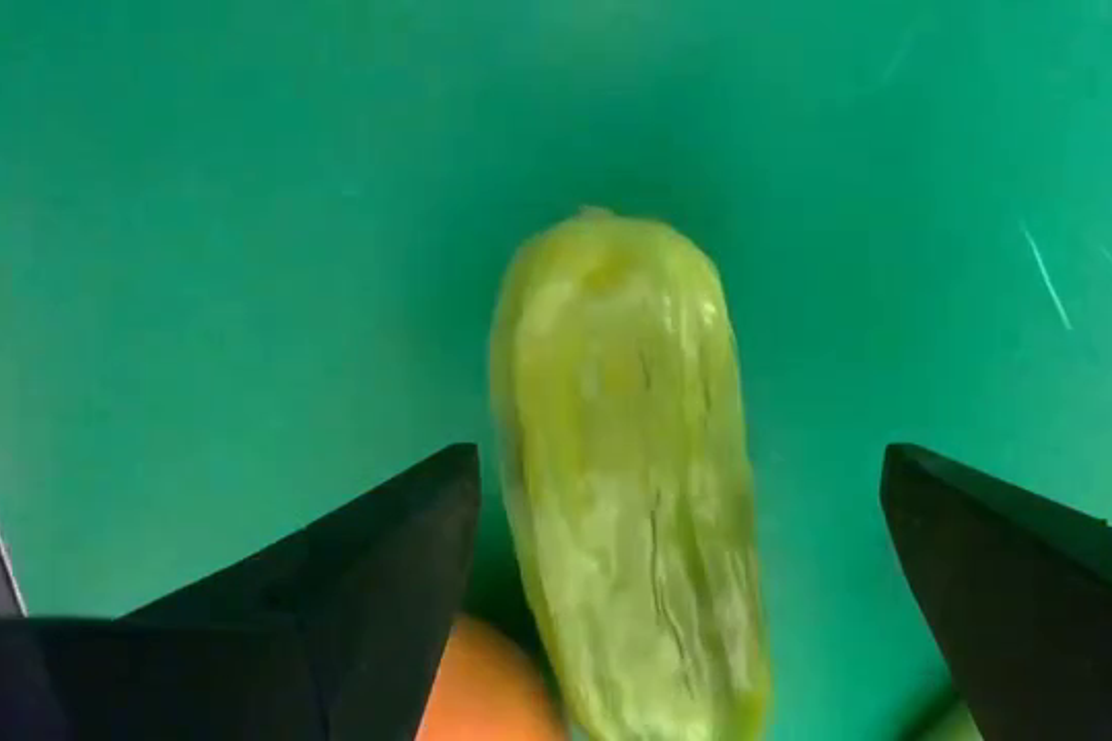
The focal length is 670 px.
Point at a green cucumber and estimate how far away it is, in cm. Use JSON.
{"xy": [637, 495], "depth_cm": 10.8}
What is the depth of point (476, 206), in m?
0.133
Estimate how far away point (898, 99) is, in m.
0.125
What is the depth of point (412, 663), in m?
0.080
